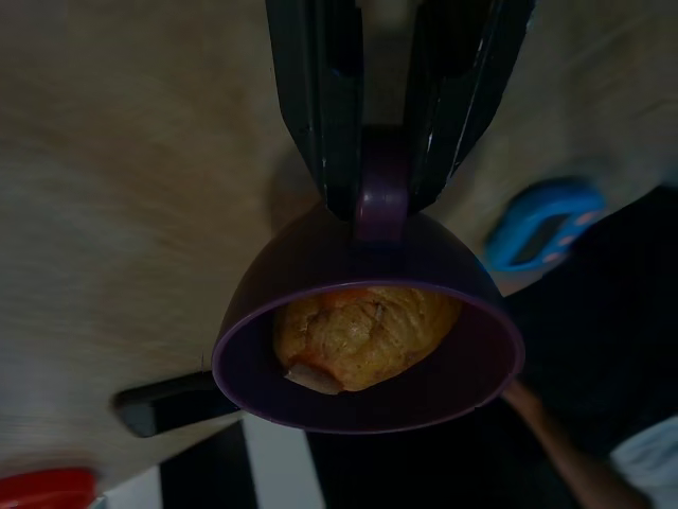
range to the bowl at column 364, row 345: 14.5 cm
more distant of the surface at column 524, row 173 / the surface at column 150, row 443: the surface at column 150, row 443
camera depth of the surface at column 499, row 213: 25.3 cm
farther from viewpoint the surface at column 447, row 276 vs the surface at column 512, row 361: the surface at column 512, row 361
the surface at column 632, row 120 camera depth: 21.6 cm
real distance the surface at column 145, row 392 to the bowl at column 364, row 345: 23.7 cm
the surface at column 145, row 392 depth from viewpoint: 31.1 cm
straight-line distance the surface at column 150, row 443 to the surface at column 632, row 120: 47.1 cm
